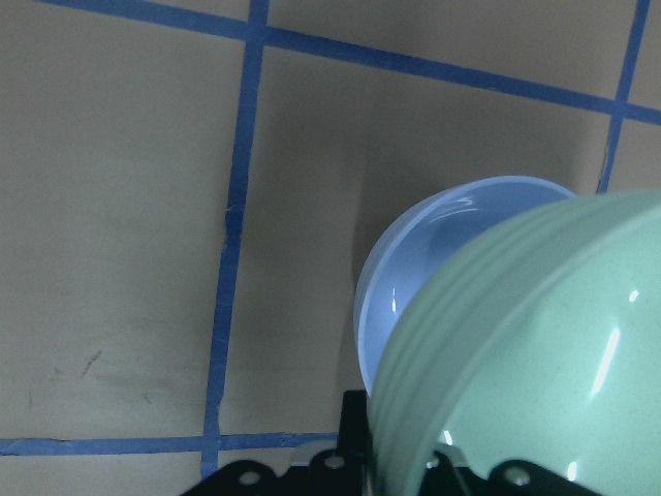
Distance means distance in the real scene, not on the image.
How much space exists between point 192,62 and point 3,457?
0.794ft

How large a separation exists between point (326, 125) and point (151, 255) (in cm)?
12.2

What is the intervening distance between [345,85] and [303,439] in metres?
0.222

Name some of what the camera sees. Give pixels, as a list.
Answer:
- blue bowl [434,269]

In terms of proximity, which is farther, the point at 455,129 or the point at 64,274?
the point at 455,129

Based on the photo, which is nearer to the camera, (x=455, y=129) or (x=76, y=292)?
(x=76, y=292)

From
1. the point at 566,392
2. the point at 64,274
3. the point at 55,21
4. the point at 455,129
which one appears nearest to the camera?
the point at 566,392

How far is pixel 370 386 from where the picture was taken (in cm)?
23.0

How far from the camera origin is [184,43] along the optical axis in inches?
9.73

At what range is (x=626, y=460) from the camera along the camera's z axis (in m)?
0.171

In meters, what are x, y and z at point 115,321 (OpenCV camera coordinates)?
(-0.122, 0.040, 0.267)

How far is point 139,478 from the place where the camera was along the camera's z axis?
289mm

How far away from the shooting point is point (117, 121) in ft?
0.810

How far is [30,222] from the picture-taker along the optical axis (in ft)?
0.809

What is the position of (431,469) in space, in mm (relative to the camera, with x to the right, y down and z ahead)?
(23, 51, 110)

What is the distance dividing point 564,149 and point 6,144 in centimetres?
32.3

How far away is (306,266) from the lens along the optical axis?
287 mm

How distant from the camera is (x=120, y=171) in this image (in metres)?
0.252
